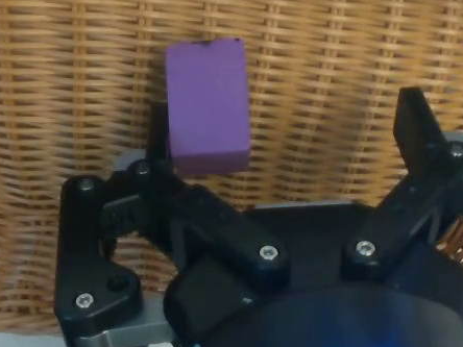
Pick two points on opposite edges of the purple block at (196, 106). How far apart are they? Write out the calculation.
Real size ≈ 2.7 cm
Edge pixels: (168, 108), (247, 105)
Size in the image = √((247 - 168)² + (108 - 105)²) = 79 px
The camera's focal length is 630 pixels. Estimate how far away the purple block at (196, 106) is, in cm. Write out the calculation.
Distance = focal length · real size / size in the image = 630 · 2.7 / 79 = 21.5 cm
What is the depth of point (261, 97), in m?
0.27
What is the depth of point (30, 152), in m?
0.28
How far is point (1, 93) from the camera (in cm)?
26.6
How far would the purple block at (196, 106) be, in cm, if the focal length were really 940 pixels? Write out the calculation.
Distance = focal length · real size / size in the image = 940 · 2.7 / 79 = 32.1 cm
